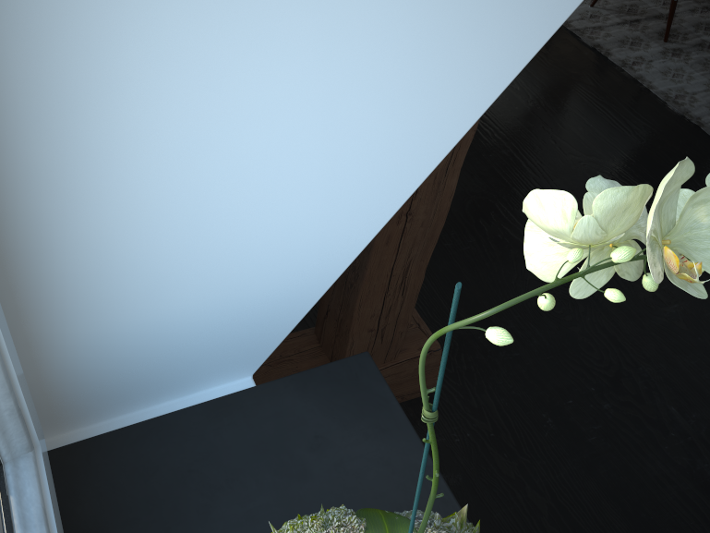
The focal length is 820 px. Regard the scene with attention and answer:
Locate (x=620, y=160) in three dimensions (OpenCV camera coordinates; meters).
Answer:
(0.89, -0.36, 2.74)

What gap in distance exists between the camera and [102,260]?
0.62 meters

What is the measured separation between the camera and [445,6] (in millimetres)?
597

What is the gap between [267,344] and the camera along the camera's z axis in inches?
30.1

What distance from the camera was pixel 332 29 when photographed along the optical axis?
0.57 meters

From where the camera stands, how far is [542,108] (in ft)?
9.68

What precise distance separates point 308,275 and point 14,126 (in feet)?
0.95

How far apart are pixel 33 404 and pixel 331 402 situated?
26 cm

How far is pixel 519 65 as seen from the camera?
67 cm

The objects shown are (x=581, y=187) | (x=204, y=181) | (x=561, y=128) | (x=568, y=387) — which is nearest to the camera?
(x=204, y=181)

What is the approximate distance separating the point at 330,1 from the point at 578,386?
1.64 metres

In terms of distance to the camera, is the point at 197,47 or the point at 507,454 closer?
the point at 197,47

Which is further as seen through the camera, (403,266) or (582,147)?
(582,147)

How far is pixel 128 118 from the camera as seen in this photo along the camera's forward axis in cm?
55

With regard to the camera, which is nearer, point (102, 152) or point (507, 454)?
point (102, 152)

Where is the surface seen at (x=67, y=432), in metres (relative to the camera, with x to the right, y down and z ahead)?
(-0.25, 0.15, 0.73)

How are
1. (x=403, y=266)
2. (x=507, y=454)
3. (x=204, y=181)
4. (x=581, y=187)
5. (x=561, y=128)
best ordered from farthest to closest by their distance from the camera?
(x=561, y=128) > (x=581, y=187) > (x=507, y=454) > (x=403, y=266) > (x=204, y=181)

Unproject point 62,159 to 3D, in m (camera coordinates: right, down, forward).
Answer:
(-0.20, -0.07, 0.55)

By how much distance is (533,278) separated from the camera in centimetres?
230

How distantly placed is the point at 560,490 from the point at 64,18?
160cm

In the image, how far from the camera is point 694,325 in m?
2.20

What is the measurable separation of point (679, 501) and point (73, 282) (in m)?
1.58

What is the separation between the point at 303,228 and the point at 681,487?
147 centimetres
